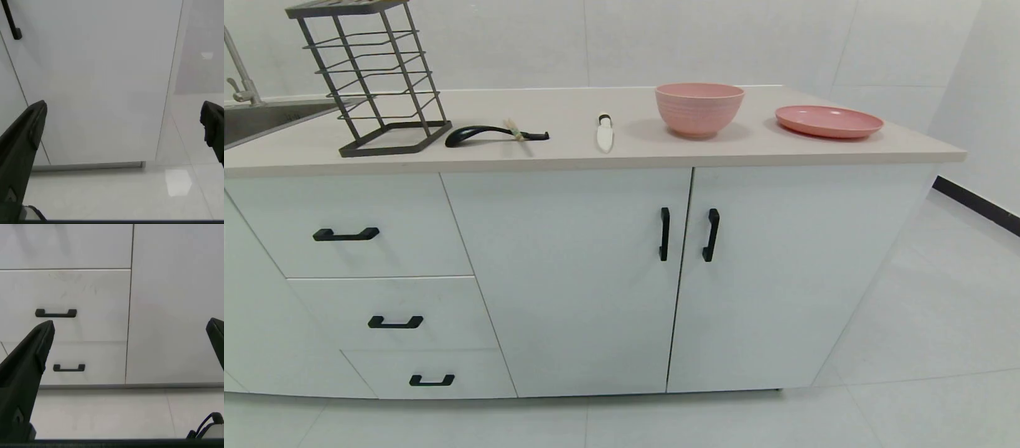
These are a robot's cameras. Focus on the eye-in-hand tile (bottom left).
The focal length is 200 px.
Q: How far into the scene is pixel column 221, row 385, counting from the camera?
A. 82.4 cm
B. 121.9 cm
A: A. 82.4 cm
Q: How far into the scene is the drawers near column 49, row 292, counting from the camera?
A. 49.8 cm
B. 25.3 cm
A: A. 49.8 cm
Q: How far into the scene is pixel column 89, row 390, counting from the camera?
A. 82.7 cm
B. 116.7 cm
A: A. 82.7 cm
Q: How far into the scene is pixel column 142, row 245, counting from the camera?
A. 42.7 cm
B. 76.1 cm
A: A. 42.7 cm
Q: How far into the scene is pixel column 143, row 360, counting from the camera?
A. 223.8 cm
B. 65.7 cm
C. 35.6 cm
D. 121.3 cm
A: B. 65.7 cm
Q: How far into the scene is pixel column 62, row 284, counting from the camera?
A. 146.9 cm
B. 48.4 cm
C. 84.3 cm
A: B. 48.4 cm
